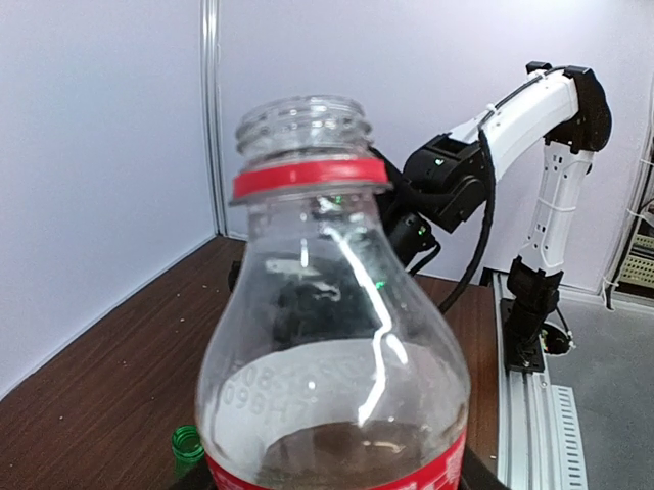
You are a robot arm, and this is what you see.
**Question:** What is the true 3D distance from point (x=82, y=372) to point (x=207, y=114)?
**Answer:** 663 mm

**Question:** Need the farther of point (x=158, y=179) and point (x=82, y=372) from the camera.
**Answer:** Point (x=158, y=179)

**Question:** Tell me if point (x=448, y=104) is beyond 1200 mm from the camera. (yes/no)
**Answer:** No

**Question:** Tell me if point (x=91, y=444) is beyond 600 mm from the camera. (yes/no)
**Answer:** No

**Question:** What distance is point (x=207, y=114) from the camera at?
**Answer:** 792 mm

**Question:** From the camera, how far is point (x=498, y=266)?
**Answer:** 742 mm

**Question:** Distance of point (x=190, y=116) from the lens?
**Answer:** 743 mm

